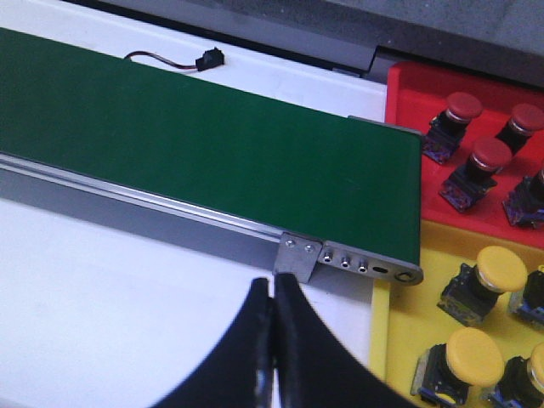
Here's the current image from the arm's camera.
For my lab report, what is the width of the yellow button at (474, 360)?
Answer: 3.7 cm.
